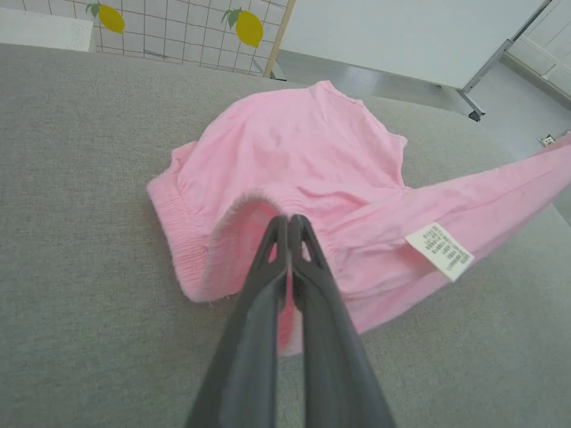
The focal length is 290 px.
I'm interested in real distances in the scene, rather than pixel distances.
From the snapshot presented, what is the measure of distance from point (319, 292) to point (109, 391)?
0.468ft

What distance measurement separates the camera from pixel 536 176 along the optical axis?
213mm

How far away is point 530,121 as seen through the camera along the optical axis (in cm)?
184.5

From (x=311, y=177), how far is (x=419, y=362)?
0.576ft

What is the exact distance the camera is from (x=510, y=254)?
0.350m

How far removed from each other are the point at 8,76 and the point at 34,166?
0.364 feet

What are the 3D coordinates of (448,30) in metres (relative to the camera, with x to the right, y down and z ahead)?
(0.665, -0.752, 1.152)

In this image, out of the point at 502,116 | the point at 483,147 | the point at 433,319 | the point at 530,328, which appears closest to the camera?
the point at 433,319

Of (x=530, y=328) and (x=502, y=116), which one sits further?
(x=502, y=116)

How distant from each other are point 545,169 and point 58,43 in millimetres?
818

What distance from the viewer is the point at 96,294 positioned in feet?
0.548

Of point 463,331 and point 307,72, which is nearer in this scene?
point 463,331

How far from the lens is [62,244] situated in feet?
0.569

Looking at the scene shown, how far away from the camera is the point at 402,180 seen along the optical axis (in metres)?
0.339

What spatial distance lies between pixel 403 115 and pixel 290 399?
1.419ft

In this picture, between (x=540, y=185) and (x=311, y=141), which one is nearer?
(x=540, y=185)

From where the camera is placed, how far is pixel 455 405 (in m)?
0.225

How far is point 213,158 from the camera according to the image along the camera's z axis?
242 millimetres

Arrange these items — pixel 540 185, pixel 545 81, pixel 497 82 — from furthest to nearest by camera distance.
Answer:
pixel 545 81, pixel 497 82, pixel 540 185

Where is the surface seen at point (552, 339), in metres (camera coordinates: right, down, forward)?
(0.286, 0.135, 0.309)

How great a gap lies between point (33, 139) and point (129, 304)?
147 mm

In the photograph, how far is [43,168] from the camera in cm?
19.5

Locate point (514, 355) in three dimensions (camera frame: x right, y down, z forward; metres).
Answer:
(0.216, 0.134, 0.275)
